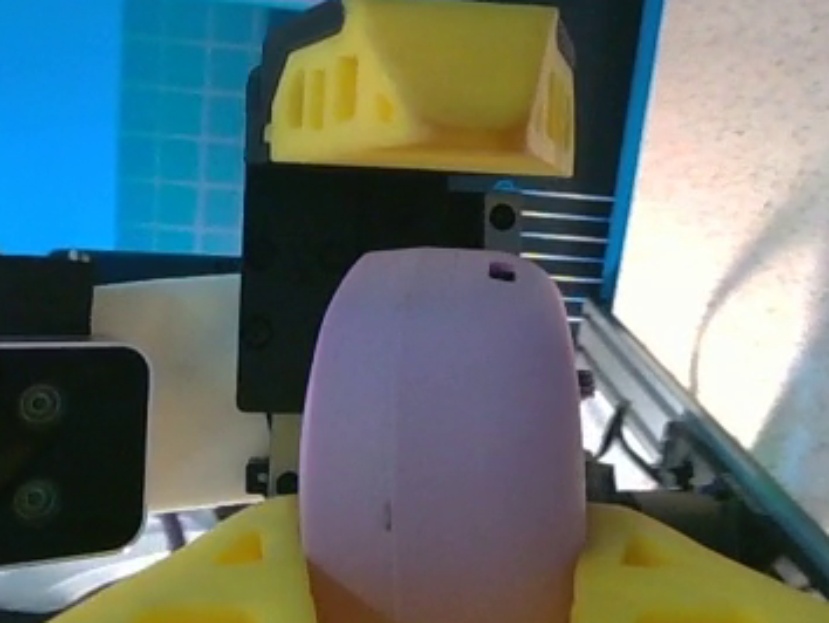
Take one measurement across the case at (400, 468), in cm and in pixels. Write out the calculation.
Actual size ≈ 2.5 cm
Edge pixels: (300, 468), (581, 468)
Size in pixels = 581 − 300 = 281 px
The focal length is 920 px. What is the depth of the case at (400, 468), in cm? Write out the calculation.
Distance = focal length × actual size ÷ size in pixels = 920 × 2.5 ÷ 281 = 8.2 cm
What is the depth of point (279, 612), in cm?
7.0
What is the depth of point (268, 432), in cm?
20.8
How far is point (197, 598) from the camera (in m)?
0.07
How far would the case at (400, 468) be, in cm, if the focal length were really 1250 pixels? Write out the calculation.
Distance = focal length × actual size ÷ size in pixels = 1250 × 2.5 ÷ 281 = 11.1 cm
